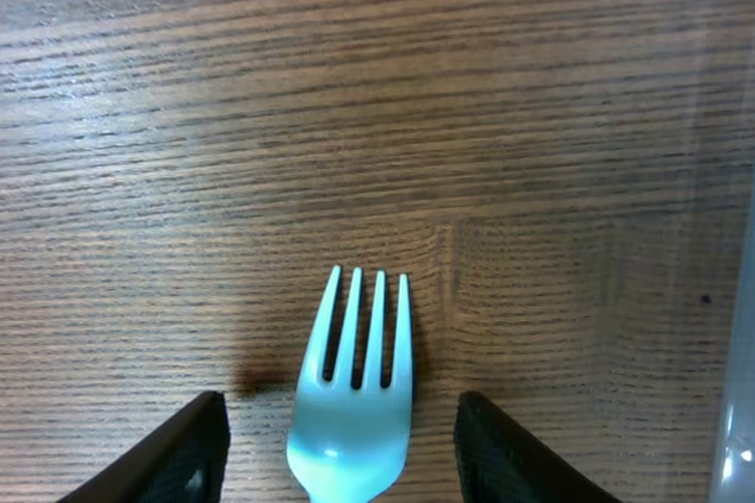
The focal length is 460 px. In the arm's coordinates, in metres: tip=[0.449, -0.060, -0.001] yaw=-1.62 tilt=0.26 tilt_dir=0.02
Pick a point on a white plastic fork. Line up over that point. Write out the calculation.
White plastic fork: pixel (350, 431)
Spot straight below the gripper: (341, 413)
Offset right in the image ≈ 0.002 m
Offset up in the image ≈ -0.003 m
Image right, in the arm's axes = (cos(yaw), sin(yaw)) = (cos(-1.62), sin(-1.62)) = (-0.049, -0.999)
Image up, in the arm's axes = (-sin(yaw), cos(yaw)) = (0.999, -0.049)
Move = offset right · image right + offset up · image up = 0.002 · (-0.049, -0.999) + (-0.003) · (0.999, -0.049) = (-0.003, -0.002) m
New position = tip + move = (0.449, -0.060) + (-0.003, -0.002) = (0.446, -0.062) m
Length of the move = √((-0.003)² + (-0.002)²) = 0.004 m
Lined up before the move (within 0.02 m)? 0.004 < 0.02, so yes
